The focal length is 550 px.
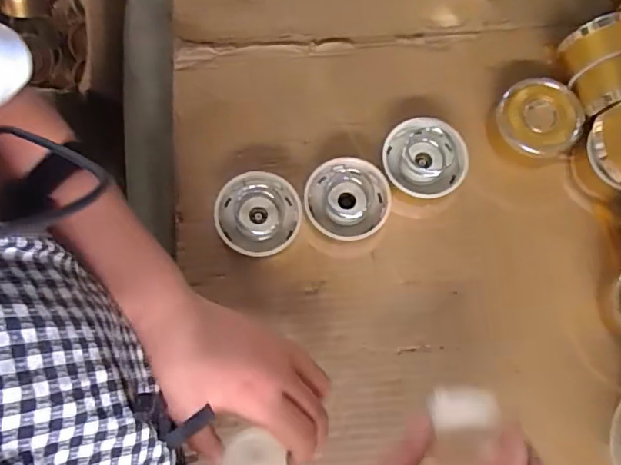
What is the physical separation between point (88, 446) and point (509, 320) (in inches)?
12.57

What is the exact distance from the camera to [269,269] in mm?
441

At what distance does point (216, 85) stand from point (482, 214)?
0.249 metres

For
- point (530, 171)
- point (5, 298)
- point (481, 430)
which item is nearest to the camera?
point (5, 298)

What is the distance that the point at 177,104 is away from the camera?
18.24 inches

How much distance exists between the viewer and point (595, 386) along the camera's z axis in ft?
1.402

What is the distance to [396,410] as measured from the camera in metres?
0.422

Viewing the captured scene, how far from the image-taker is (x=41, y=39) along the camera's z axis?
2.502 feet

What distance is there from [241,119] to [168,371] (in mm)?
230

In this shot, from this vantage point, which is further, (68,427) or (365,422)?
(365,422)

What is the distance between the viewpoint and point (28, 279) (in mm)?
248

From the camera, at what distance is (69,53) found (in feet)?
2.505

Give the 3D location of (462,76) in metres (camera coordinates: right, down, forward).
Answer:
(0.133, -0.137, 0.486)

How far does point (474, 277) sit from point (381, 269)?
7.4 cm

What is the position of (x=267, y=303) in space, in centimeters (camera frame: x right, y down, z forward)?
(-3.5, 5.6, 43.6)

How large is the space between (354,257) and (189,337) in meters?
0.161

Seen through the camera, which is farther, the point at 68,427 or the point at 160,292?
the point at 160,292

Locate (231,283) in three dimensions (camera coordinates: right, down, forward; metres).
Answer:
(-0.064, 0.041, 0.437)

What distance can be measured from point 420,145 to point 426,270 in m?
0.101

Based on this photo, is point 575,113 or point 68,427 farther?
point 575,113

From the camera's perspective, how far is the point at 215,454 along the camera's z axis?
1.205 feet

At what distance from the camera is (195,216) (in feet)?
1.466

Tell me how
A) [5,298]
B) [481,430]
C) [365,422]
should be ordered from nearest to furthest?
[5,298], [481,430], [365,422]
